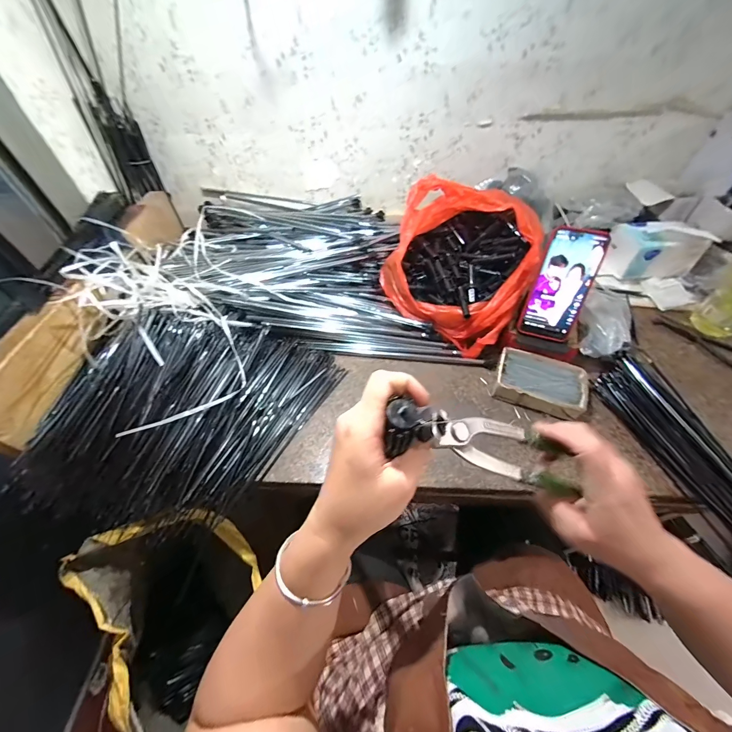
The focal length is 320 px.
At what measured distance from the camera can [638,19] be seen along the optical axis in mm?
532

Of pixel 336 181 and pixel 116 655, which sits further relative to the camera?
pixel 336 181

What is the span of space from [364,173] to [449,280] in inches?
15.18

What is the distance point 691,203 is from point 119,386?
1.122 metres

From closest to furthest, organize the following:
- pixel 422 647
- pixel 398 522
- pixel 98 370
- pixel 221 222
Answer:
pixel 422 647
pixel 98 370
pixel 221 222
pixel 398 522

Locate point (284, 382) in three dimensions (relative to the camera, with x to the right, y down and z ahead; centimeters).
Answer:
(-13.8, 2.7, 53.2)

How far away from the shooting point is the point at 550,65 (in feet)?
1.942

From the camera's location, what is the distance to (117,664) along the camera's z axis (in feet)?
1.329

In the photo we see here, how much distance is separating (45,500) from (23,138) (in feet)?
1.768

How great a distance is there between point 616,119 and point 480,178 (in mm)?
261

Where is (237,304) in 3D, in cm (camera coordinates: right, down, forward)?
(-23.8, -11.3, 58.5)

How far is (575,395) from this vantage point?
501 mm

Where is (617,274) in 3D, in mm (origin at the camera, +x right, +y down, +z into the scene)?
(544, -198, 686)

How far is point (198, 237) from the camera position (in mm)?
633

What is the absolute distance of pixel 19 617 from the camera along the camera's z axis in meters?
1.024

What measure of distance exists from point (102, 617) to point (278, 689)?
370mm

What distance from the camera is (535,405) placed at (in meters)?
0.497

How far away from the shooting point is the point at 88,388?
470 millimetres

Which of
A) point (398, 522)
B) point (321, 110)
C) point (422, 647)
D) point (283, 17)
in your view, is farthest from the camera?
point (398, 522)

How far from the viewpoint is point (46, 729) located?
3.389ft

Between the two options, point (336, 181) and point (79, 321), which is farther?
point (336, 181)

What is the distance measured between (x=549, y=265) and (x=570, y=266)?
29 millimetres

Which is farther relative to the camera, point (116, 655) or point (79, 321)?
point (79, 321)
